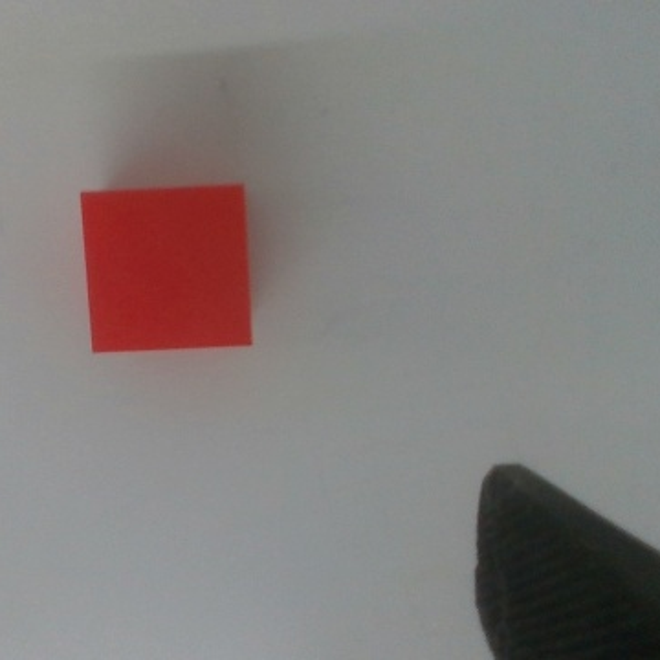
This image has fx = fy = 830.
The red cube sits 24.5cm from the camera.
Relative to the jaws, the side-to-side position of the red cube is 1.5cm left.
